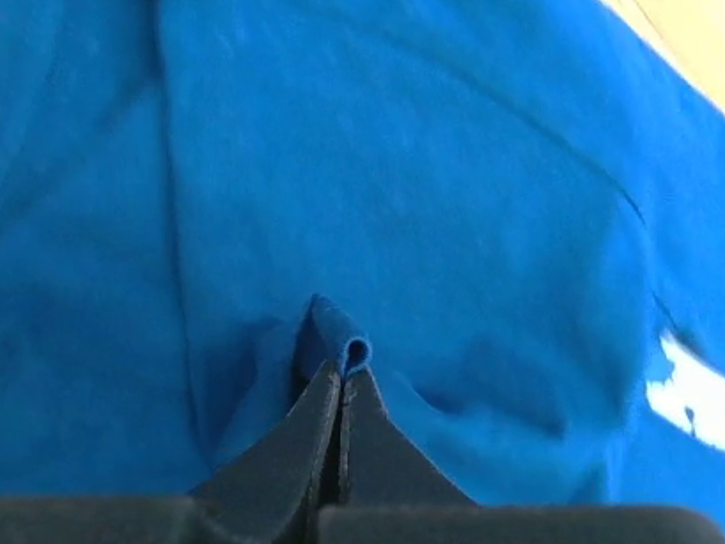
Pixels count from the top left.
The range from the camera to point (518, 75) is 19.8cm.
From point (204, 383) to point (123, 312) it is 2.7cm.
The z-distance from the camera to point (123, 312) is 16.8cm.
